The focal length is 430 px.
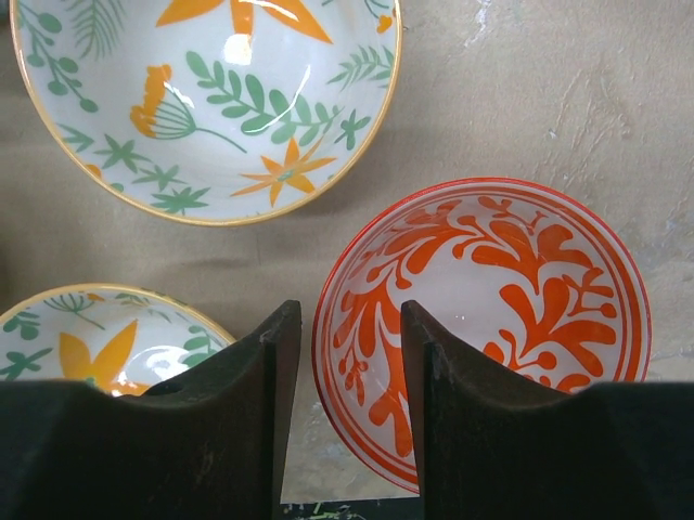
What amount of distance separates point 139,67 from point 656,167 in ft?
0.734

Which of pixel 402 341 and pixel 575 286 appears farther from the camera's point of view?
pixel 575 286

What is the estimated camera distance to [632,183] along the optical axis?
19.0 centimetres

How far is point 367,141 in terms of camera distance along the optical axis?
0.441 feet

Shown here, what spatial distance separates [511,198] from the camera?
0.143 m

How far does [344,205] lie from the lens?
19.2 cm

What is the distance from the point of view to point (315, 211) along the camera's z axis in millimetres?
192

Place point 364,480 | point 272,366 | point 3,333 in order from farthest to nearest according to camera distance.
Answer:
point 364,480
point 3,333
point 272,366

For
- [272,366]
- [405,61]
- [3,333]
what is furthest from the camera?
[405,61]

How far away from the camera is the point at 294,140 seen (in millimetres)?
173

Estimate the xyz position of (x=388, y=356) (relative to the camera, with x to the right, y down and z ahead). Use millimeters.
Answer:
(15, 39, 182)

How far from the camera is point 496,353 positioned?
0.616ft

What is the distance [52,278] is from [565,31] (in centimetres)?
25.7

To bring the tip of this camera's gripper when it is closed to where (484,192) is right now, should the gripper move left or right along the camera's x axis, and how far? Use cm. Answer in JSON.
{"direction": "right", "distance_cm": 4.4}

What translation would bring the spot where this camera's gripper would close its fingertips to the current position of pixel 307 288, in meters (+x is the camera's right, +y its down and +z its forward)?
(-0.021, -0.005, 0.049)

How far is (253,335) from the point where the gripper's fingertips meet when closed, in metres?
0.046

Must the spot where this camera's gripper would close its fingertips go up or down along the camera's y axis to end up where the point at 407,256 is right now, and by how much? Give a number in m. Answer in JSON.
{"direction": "up", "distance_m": 0.020}

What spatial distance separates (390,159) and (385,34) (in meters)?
0.062

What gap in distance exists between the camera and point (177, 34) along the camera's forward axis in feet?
0.551

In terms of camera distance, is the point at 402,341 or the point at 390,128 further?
the point at 390,128

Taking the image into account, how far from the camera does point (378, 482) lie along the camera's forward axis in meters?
0.215

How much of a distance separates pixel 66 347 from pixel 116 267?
4.1 centimetres

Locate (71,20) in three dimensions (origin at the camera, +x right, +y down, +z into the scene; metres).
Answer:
(-0.095, -0.083, 0.141)

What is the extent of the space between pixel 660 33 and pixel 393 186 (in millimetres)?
131

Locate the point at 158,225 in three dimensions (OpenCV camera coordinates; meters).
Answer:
(-0.089, -0.018, 0.194)

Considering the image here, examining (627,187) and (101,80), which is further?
(627,187)
